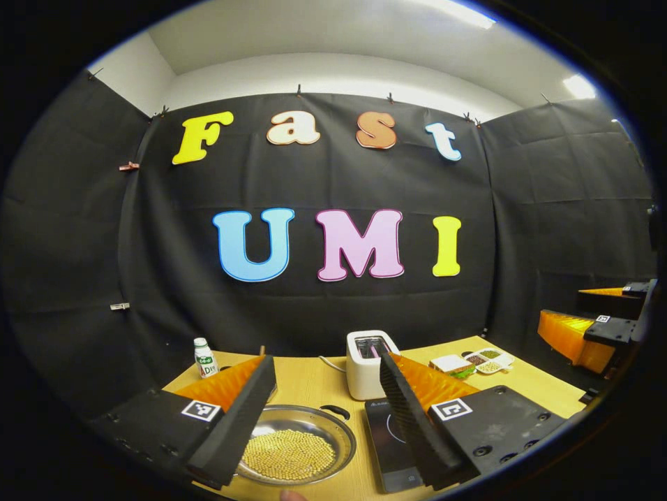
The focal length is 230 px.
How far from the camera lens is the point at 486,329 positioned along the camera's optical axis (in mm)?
932

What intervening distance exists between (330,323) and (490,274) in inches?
33.85

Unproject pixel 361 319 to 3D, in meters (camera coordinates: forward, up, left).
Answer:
(0.888, -0.327, -0.117)

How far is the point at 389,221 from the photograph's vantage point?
92.2cm

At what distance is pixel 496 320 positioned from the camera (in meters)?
0.88

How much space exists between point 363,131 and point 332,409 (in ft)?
4.01

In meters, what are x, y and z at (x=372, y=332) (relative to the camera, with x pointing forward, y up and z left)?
(0.623, -0.280, -0.121)

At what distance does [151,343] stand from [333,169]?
121.7cm

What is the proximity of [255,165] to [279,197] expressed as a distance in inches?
8.03

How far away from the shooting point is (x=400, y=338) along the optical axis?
89.3 centimetres

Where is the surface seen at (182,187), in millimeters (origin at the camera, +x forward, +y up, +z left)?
(810, 331, 682)

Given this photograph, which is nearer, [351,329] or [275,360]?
[275,360]

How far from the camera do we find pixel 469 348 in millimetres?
668

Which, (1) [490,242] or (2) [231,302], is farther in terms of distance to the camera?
(1) [490,242]

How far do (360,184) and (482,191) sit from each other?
0.69m

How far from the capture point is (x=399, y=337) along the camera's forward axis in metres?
0.89

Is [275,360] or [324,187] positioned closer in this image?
[275,360]

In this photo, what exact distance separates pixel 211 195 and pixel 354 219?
2.057 ft

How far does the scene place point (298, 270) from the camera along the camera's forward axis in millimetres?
877

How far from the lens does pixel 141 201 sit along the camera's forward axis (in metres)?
0.76

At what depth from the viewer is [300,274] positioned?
2.876 feet
